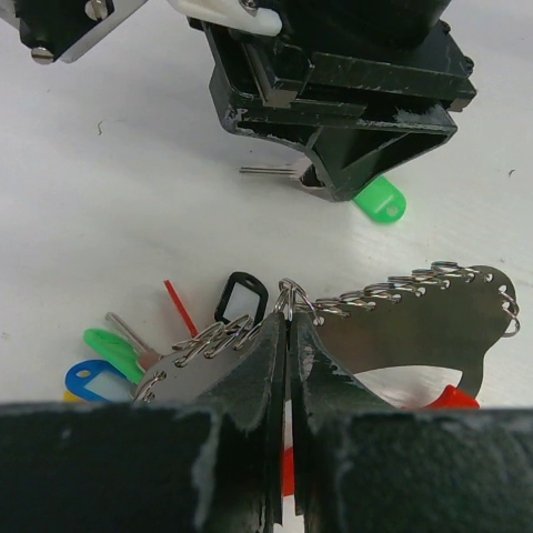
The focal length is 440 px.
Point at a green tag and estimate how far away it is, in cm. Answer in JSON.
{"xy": [383, 202], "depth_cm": 24.2}
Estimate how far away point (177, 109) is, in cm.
25.9
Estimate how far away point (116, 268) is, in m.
0.218
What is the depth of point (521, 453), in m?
0.031
